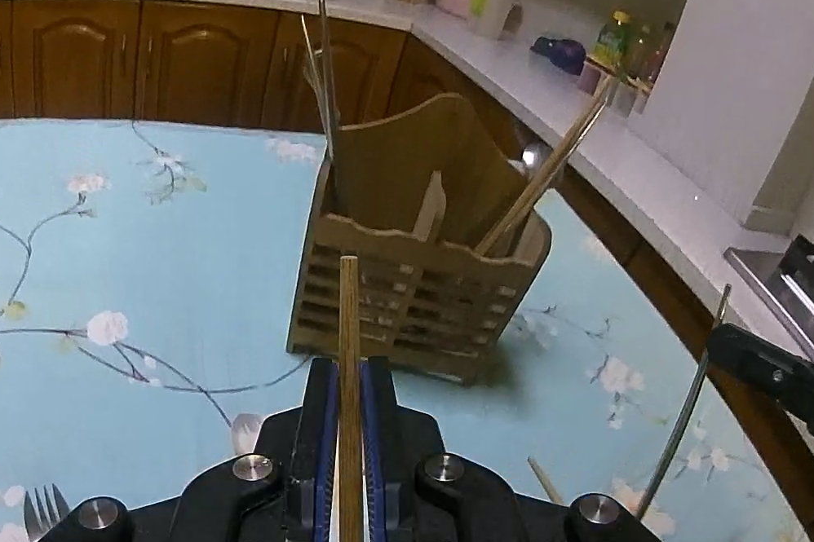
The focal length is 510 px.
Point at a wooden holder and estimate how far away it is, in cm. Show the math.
Position in the image: (438, 303)
Opposite edges: (404, 367), (454, 95)
Size in the image = √((454 − 404)² + (367 − 95)²) = 277 px
Real size ≈ 18.9 cm
Depth = focal length × real size ÷ size in the image = 510 × 18.9 ÷ 277 = 34.8 cm
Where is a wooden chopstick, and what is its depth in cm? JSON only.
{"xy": [537, 186], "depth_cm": 31.8}
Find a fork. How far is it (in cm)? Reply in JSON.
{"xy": [43, 506], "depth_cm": 21.0}
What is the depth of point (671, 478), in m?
0.312
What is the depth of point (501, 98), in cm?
90.3
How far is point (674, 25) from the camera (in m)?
0.998
